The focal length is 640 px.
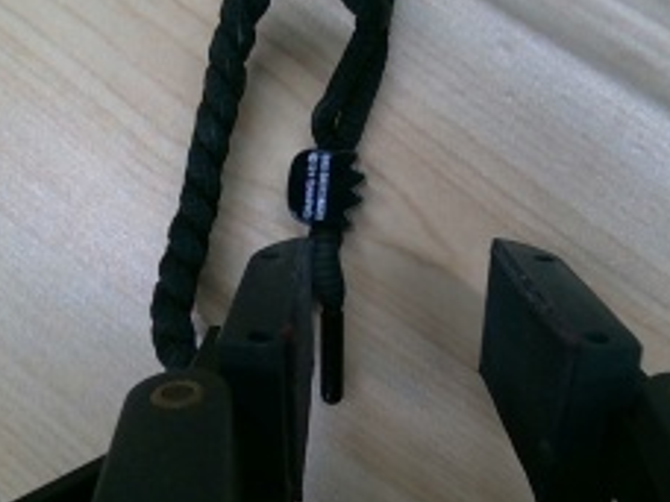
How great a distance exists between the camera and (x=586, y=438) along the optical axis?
0.241 ft

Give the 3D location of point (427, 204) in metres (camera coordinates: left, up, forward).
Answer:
(-0.018, 0.009, 0.122)

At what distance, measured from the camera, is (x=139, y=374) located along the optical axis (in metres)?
0.13

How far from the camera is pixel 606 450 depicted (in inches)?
2.90

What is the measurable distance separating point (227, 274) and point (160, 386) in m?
0.06

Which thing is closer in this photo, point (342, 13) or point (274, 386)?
point (274, 386)

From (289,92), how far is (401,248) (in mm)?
37

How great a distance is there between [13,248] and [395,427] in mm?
86

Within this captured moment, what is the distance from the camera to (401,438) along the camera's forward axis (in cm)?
12.4

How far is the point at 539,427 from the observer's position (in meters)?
0.08

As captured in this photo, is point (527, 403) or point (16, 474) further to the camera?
point (16, 474)

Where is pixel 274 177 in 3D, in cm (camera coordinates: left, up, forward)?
(1.2, 1.4, 12.6)

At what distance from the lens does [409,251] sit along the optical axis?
123 millimetres

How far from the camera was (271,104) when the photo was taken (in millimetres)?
126

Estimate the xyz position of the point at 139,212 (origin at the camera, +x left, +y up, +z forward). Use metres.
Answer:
(0.039, 0.008, 0.129)

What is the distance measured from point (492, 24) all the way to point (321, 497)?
0.319 feet

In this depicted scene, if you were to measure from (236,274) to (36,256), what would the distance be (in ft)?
0.14

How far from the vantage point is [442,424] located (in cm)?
12.3

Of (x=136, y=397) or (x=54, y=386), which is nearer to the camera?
(x=136, y=397)

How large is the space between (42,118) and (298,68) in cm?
5.3

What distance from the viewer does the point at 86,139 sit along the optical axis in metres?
0.13
